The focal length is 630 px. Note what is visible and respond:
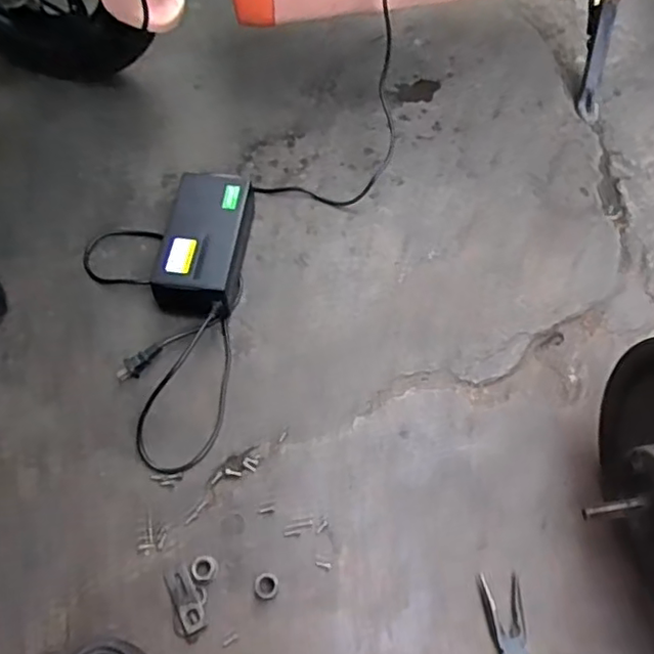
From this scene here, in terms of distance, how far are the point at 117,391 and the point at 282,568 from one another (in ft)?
0.853

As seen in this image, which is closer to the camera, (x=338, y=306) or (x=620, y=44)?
(x=338, y=306)

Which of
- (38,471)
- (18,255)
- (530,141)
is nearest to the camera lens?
(38,471)

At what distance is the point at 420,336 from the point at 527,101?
0.388m

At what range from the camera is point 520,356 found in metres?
0.718

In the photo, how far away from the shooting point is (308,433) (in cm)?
67.8

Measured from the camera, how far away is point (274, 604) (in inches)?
23.67

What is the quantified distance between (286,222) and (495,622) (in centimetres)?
49.6

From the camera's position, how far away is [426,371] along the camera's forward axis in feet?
2.324

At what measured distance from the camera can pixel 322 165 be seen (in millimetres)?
821

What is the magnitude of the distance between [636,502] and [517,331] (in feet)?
0.829

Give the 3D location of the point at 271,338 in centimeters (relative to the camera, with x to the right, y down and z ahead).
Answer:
(-6.3, 1.3, 72.2)

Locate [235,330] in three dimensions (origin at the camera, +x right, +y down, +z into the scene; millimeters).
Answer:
(-104, 4, 725)

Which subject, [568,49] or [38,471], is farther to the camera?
[568,49]

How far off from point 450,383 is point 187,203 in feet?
1.176

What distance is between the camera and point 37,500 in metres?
0.653

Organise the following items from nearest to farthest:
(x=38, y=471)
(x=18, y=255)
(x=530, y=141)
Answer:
(x=38, y=471), (x=18, y=255), (x=530, y=141)

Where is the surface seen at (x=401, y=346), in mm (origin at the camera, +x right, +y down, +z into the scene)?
(84, 22, 715)

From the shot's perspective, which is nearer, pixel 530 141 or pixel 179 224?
pixel 179 224

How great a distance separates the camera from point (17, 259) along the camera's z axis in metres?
0.743

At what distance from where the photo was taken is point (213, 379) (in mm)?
702

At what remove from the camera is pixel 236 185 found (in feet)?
2.423

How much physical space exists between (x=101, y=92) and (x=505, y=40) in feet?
1.863
